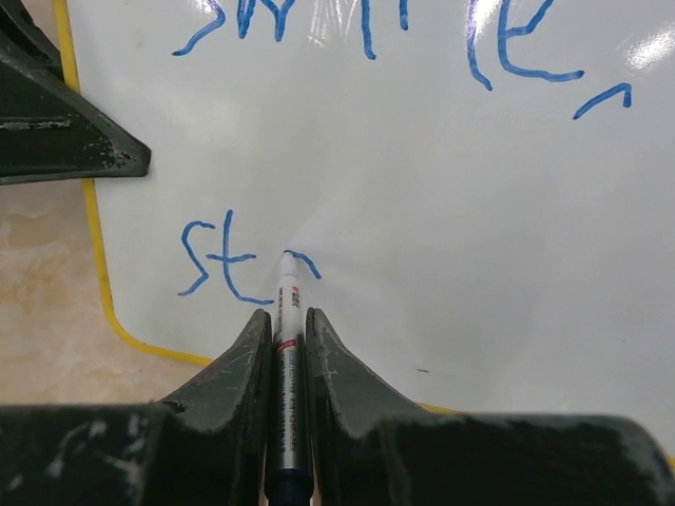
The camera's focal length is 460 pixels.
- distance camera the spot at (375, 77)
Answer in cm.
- approximately 17.4 centimetres
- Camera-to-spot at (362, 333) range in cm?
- approximately 23.1 centimetres
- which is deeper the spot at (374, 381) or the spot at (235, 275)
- the spot at (235, 275)
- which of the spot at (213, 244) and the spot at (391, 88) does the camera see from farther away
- the spot at (213, 244)
